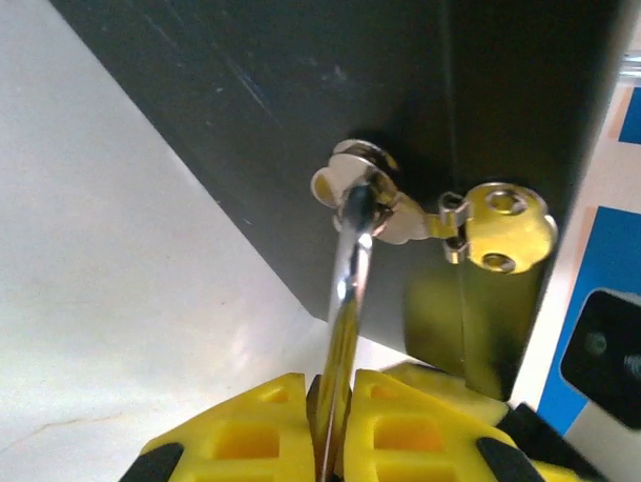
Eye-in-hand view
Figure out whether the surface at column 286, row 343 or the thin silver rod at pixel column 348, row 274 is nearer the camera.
the thin silver rod at pixel column 348, row 274
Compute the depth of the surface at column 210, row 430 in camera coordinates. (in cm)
6.7 cm
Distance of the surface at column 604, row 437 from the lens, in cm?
15.3 cm
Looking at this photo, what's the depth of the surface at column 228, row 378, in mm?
145 mm
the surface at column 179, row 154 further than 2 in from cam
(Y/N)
Y
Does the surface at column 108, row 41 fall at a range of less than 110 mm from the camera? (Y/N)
Y
